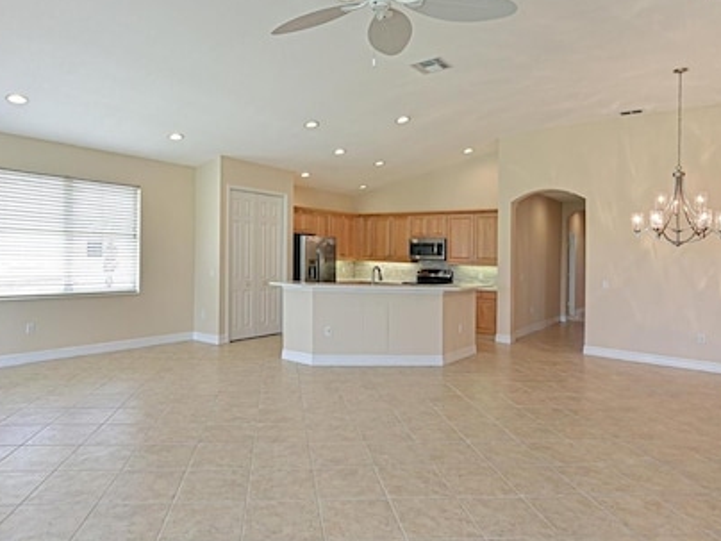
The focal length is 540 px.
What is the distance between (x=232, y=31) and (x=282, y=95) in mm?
1477

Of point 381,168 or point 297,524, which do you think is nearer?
point 297,524

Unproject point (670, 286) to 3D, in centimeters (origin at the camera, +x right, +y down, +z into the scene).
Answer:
(383, 19, 688)

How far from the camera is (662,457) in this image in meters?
3.71

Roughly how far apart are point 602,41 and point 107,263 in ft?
20.5

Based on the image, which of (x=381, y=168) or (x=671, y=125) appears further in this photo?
(x=381, y=168)

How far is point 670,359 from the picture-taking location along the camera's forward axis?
6.88 m

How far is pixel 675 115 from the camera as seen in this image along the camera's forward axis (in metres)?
6.75

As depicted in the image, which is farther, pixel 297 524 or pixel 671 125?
pixel 671 125

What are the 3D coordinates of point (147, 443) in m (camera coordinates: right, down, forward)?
(-1.50, 1.21, 3.80)

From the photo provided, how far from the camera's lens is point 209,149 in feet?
23.9

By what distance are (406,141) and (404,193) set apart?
8.92 feet

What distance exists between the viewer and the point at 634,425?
441 cm

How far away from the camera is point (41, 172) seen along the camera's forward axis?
6341 mm

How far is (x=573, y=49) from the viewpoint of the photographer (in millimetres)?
4890

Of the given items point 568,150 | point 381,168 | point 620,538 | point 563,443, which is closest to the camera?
point 620,538

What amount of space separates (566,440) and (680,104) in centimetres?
465

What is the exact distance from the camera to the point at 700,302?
262 inches

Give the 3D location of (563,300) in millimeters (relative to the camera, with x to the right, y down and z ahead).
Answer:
(4168, 615, 11384)

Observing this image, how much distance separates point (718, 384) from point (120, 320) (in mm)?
7174

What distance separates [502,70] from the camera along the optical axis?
5.43 metres

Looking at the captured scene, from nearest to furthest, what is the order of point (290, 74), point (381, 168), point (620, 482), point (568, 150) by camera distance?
point (620, 482) → point (290, 74) → point (568, 150) → point (381, 168)

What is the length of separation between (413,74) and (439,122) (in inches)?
74.7
